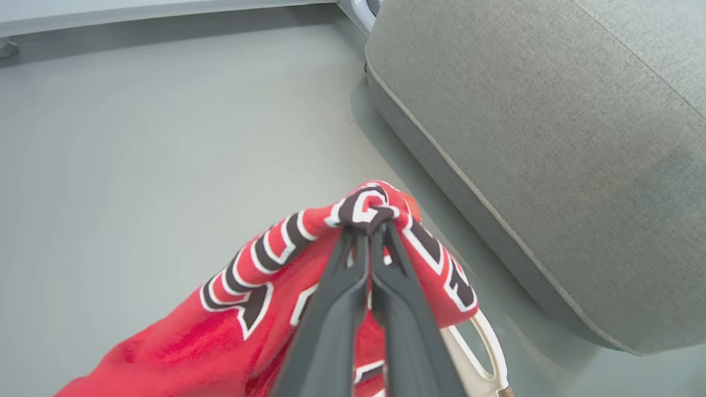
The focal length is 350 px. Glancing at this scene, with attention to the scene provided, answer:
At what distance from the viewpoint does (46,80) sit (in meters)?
0.53

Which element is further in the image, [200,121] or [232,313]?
[200,121]

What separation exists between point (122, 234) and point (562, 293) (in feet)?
1.81

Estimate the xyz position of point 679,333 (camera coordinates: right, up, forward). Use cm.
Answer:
(34.1, -13.9, 32.4)

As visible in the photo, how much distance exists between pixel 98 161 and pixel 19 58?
0.826 ft

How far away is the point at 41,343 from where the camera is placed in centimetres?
34.2

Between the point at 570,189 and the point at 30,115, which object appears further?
the point at 30,115

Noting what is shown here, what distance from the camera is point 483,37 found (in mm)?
389

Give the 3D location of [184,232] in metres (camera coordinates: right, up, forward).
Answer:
(-0.223, -0.045, 0.452)

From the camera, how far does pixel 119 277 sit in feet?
1.31

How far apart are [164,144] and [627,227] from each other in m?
0.60

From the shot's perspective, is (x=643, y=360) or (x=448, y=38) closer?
(x=448, y=38)

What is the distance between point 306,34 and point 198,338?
0.75 metres

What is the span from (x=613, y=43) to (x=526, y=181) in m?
0.15

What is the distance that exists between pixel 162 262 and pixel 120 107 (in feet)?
0.90

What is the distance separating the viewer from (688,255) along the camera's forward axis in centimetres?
29.3

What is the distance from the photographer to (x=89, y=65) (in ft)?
1.86

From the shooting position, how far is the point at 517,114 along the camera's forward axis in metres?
0.38

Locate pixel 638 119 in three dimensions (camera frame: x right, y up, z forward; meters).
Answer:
(0.260, 0.073, 0.306)

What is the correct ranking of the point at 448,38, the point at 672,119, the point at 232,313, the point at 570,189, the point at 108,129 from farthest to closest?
the point at 108,129 → the point at 448,38 → the point at 570,189 → the point at 672,119 → the point at 232,313

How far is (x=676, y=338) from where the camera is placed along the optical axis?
331mm

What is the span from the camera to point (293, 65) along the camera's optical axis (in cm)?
69.9

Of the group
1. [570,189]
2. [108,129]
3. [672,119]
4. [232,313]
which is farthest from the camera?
[108,129]
